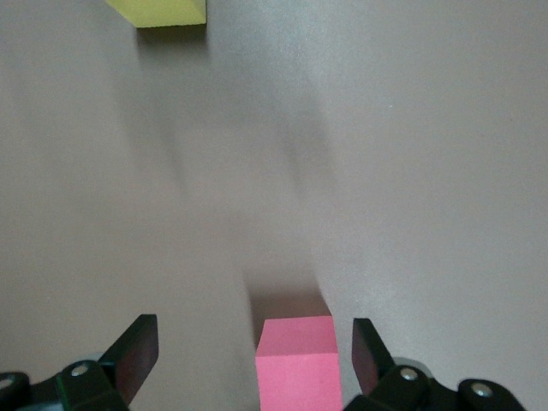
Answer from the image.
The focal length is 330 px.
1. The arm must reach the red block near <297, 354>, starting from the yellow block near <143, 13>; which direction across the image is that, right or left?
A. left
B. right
B
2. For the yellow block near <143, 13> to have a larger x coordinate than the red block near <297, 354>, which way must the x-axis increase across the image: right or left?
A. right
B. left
B
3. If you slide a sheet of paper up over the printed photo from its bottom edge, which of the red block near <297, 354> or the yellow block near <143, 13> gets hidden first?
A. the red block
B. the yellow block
A
